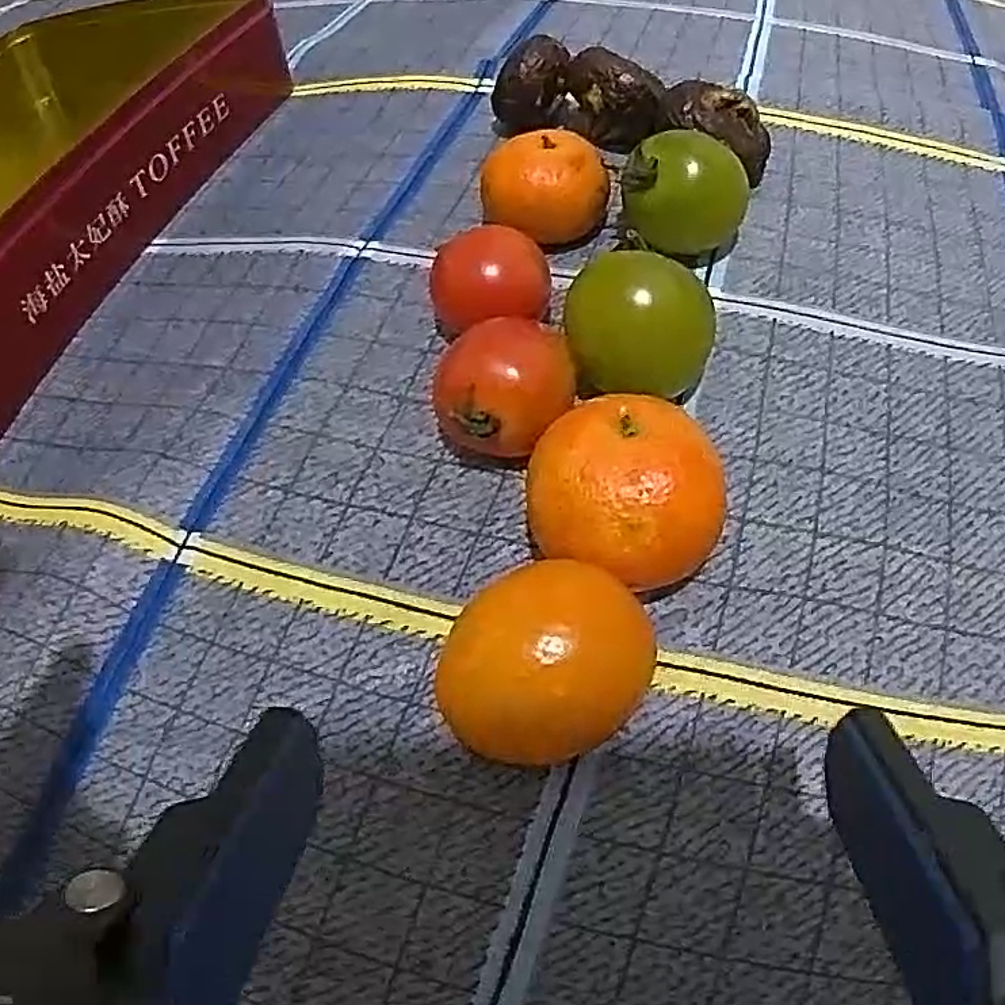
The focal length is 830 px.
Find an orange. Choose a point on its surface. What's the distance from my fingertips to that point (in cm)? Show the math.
Where the fingertips would meet: at (576, 728), depth ≈ 12.9 cm
Orange: at (543, 665), depth ≈ 13.4 cm
Forward = object depth − fingertip depth = 13.4 − 12.9 = 0.5 cm
Right of the fingertips ≈ -0.5 cm
Down from the fingertips ≈ -0.9 cm
Total distance = √(forward² + right² + down²) = √(0.5² + (-0.5)² + (-0.9)²) = 1.1 cm
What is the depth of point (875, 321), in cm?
21.8
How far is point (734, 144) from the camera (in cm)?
23.7
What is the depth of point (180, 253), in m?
0.251
